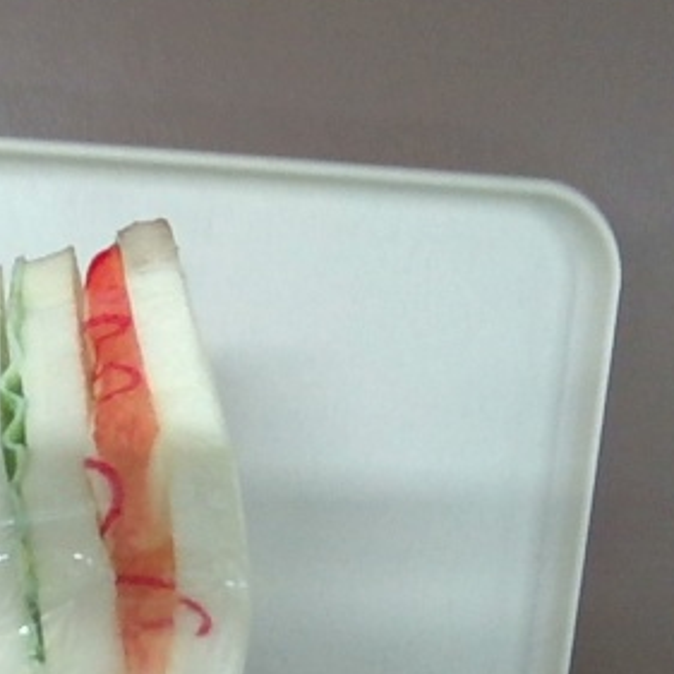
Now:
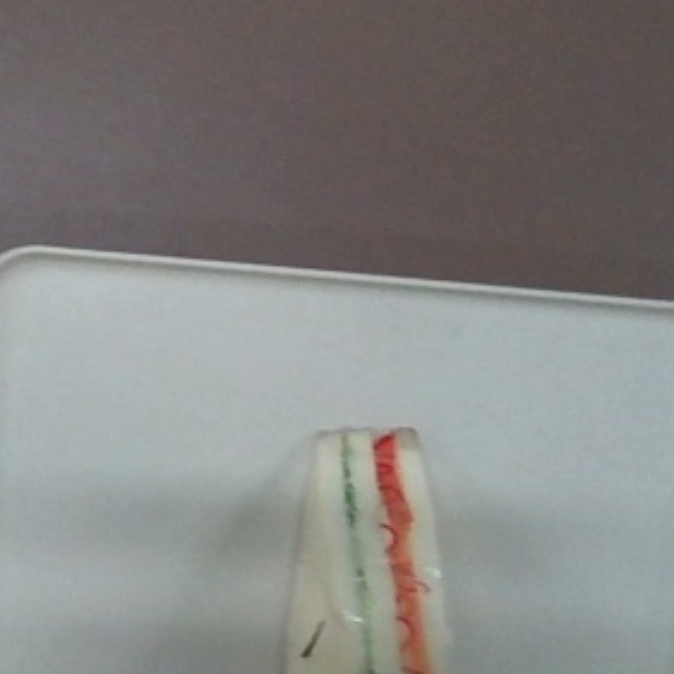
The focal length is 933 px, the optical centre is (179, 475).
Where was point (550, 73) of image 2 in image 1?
out of view
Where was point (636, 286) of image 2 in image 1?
[446, 160]
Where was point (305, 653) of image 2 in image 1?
out of view
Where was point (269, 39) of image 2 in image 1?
out of view
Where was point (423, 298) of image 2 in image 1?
[155, 181]
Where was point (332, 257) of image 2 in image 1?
[22, 125]
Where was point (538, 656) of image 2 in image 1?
[348, 668]
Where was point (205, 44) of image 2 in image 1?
out of view
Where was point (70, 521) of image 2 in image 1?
out of view
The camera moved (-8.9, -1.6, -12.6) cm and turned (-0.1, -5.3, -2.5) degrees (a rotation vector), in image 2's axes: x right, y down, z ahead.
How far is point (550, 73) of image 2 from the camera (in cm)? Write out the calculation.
Match in image 1: out of view, so can't triangulate
Depth by eye ≈ 42.1 cm
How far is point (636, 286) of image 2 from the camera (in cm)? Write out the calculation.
Match in image 1: (446, 160)
Lens distortion: small
With the camera's turn undone = (446, 160) rotated by (0.1, 5.3, 2.5) degrees = (557, 162)
Shift in y = 162 - 286 = -124 px
Pixels from centre = 162 - 475 = -313 px
Depth = (focal length × move down - pixels from centre × move ahead) / shift = (933 × (-1.6) - (-313) × (-12.6)) / (-124) = (-1492.8 - 3943.8) / (-124) = -5436.6 / (-124) = 43.8 cm
